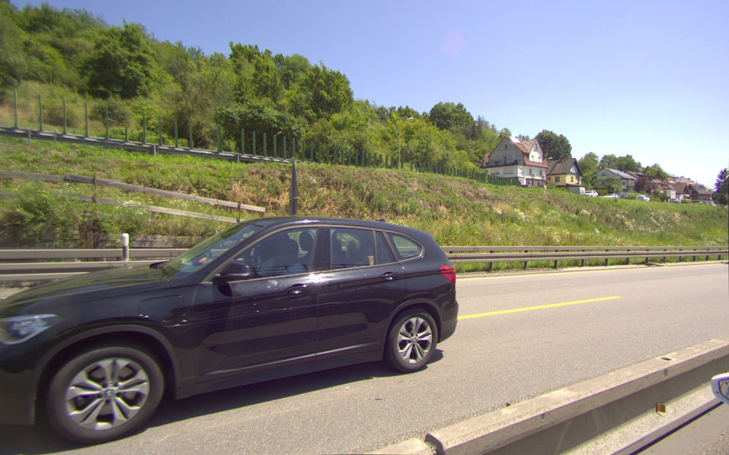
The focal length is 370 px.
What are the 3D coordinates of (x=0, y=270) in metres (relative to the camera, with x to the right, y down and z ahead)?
(-6.63, 0.70, 6.76)

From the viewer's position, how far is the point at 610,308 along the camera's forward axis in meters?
7.35

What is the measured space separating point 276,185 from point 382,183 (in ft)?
23.6

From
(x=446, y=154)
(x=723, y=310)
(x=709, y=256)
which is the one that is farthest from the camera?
(x=446, y=154)

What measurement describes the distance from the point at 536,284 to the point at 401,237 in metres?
7.44

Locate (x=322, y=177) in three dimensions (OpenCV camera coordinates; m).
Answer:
(-2.29, -2.59, 19.17)

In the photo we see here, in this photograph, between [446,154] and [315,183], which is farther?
[446,154]

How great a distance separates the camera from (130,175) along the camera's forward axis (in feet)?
45.4

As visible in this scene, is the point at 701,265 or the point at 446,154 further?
the point at 446,154

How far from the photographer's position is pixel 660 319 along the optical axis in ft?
21.2

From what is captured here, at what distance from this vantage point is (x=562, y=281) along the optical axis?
1111 centimetres

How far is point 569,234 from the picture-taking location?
71.0 ft

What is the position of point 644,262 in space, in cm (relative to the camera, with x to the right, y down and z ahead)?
(1339, 152, 1807)

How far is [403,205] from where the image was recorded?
21.1 m

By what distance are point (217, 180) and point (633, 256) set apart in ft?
70.1

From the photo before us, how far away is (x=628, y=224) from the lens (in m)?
40.9

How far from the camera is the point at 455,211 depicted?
23.8m

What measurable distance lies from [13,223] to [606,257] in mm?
22561

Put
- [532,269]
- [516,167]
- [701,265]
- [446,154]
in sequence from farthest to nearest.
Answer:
[516,167] → [446,154] → [701,265] → [532,269]

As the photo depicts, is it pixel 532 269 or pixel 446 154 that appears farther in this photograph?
pixel 446 154

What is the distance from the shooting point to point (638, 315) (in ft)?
22.1

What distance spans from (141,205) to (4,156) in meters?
6.01

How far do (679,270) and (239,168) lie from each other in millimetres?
18771
